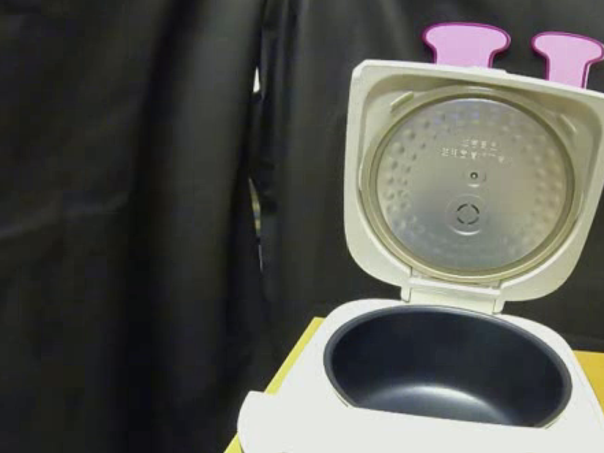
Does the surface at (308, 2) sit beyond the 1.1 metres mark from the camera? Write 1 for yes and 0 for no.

0

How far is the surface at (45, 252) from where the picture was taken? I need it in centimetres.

43.9

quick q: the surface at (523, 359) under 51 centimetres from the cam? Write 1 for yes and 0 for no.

1

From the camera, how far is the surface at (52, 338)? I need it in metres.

0.448

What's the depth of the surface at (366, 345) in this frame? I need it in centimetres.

38.4

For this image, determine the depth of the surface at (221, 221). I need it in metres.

0.719

